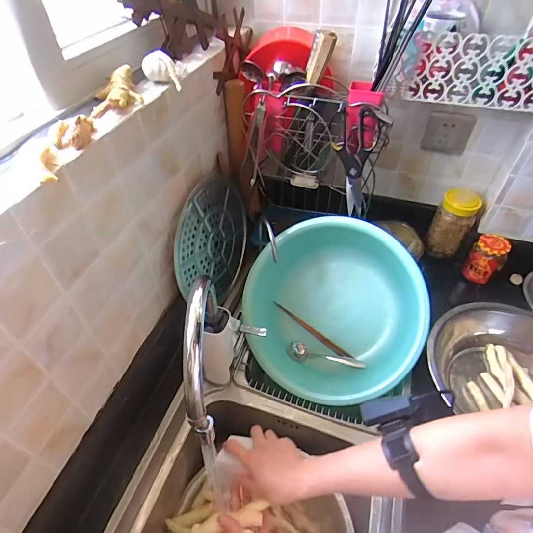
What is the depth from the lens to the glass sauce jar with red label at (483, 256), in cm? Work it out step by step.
Opposite edges: (498, 235), (475, 284)
True span across the view ≈ 12.7 cm
Apparent span = √((498 − 475)² + (284 − 235)²) = 54 px
Focal length ≈ 360 px
Distance from the camera = focal length × true span / apparent span = 360 × 12.7 / 54 = 84.7 cm
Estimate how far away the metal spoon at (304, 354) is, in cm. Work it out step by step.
Opposite edges: (288, 346), (364, 368)
True span across the view ≈ 18.5 cm
Apparent span = √((364 − 288)² + (368 − 346)²) = 79 px
Distance from the camera = focal length × true span / apparent span = 360 × 18.5 / 79 = 84.3 cm
